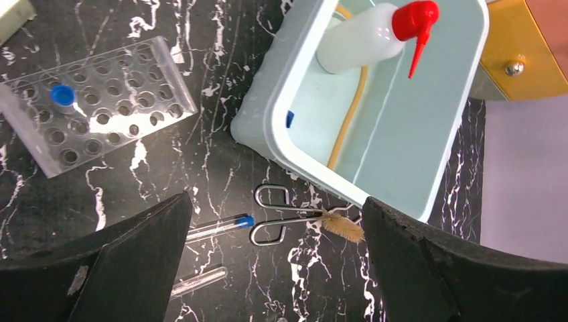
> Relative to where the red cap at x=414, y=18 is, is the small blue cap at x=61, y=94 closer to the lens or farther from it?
Closer
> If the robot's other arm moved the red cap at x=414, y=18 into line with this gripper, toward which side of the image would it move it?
Left
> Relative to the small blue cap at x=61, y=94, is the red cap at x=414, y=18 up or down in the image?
Up
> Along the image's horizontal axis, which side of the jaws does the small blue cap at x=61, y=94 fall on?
Left
